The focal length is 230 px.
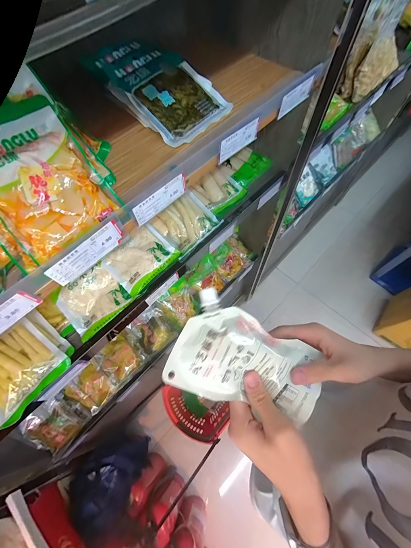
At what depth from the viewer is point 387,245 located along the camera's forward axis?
5.646ft

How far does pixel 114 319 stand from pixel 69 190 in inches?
11.37

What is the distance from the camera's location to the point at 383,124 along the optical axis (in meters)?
1.408

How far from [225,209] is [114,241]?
36.1cm

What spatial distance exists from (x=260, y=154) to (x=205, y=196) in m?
0.243

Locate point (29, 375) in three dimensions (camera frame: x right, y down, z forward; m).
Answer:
(-0.331, 0.191, 0.441)

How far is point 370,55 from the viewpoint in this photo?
2.318ft

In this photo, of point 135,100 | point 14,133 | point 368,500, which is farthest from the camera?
point 135,100

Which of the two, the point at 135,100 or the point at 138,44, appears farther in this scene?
the point at 138,44

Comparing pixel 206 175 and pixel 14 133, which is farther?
pixel 206 175

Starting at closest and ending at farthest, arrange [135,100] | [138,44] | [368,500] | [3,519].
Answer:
[368,500], [135,100], [138,44], [3,519]

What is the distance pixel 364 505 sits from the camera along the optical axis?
0.826 feet

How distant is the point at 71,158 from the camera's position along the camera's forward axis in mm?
305

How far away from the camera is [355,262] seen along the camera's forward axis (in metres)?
1.734

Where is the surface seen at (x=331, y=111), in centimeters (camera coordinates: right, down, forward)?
(41.4, -53.4, 76.8)

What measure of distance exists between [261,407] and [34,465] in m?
0.901

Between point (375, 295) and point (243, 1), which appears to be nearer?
point (243, 1)

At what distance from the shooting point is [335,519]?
28.0cm

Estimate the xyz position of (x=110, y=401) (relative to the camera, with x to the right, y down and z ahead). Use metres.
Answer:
(-0.352, 0.472, 0.864)

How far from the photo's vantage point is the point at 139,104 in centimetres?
39.1

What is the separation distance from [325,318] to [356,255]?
53.1cm

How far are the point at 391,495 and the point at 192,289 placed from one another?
30.83 inches

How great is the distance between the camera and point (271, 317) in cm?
176.0
